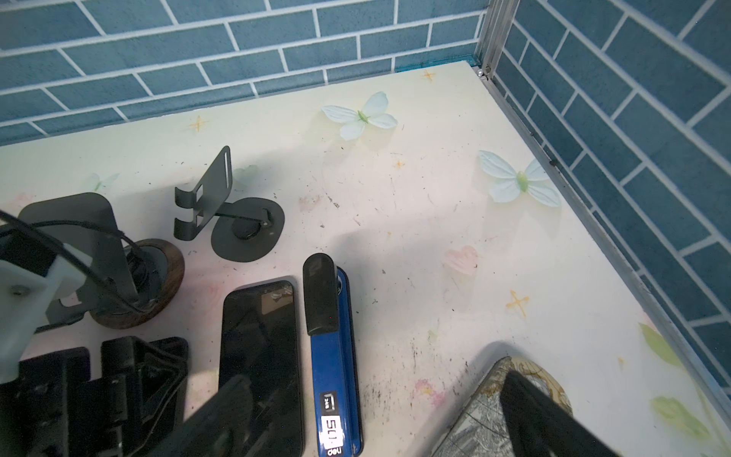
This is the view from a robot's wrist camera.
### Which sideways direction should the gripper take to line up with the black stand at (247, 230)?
left

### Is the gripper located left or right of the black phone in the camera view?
right

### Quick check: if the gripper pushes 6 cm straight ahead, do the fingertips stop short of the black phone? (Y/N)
Y

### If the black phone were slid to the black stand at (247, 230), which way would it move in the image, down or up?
up

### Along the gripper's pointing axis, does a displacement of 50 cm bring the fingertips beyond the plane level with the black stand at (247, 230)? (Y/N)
Y

